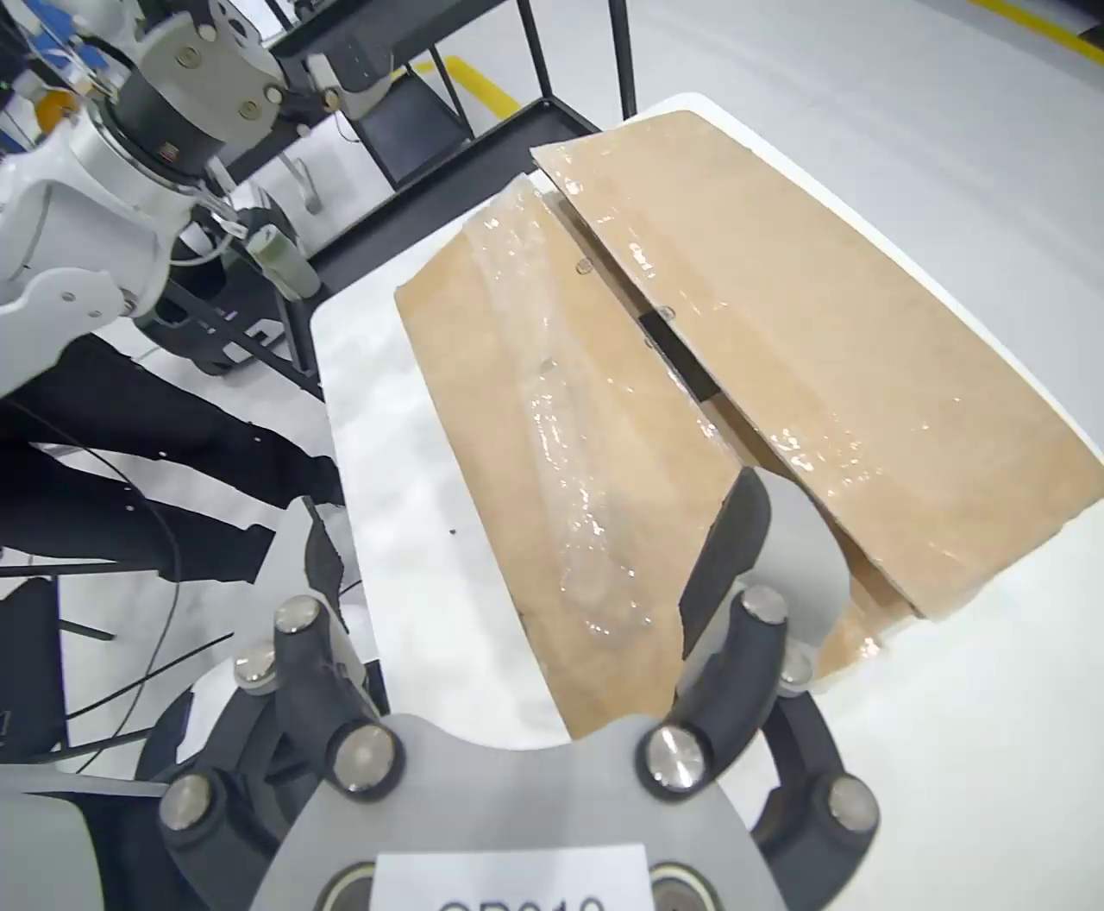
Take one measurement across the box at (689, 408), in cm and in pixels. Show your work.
Real span: about 24.6 cm
Edges: (473, 497), (943, 305)
Span in pixels = sqrt((943 - 473)^2 + (497 - 305)^2) = 508 px
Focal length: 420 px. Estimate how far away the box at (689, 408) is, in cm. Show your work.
Depth = focal length * real span / span in pixels = 420 * 24.6 / 508 = 20.3 cm
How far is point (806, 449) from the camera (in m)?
0.170
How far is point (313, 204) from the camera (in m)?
1.493
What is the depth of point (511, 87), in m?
1.555
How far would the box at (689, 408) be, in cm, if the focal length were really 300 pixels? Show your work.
Depth = focal length * real span / span in pixels = 300 * 24.6 / 508 = 14.5 cm
